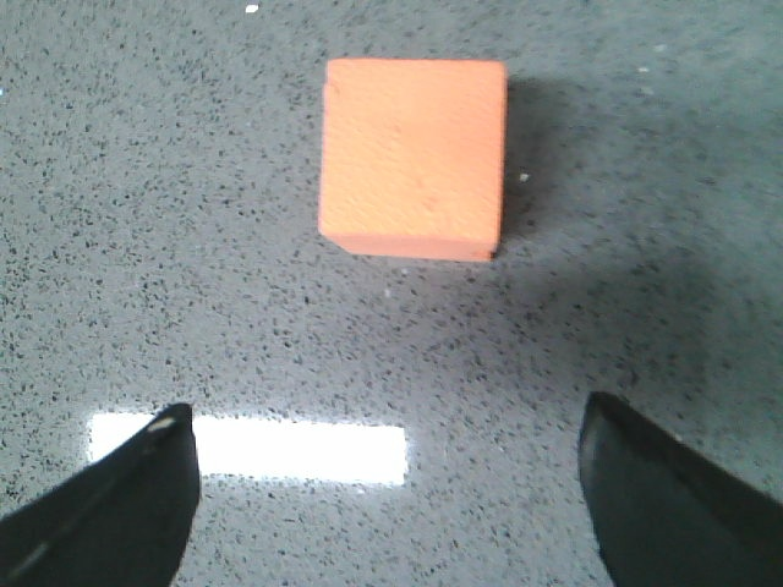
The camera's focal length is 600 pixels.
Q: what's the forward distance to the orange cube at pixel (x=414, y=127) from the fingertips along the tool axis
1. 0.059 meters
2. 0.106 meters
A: 2
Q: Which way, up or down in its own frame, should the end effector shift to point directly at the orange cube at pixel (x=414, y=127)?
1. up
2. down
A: 1
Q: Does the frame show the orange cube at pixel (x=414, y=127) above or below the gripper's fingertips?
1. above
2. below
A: 1
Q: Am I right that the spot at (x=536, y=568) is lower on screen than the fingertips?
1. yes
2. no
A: 1
